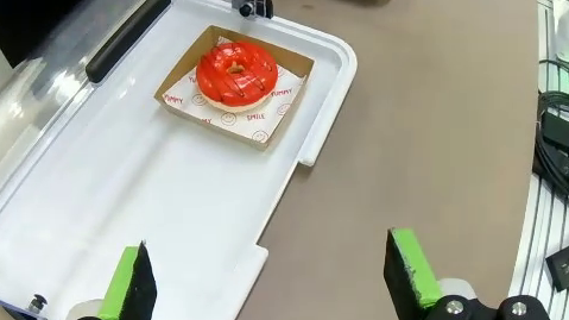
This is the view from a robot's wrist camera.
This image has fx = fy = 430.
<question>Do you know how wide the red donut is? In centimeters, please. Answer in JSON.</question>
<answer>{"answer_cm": 9.2}</answer>
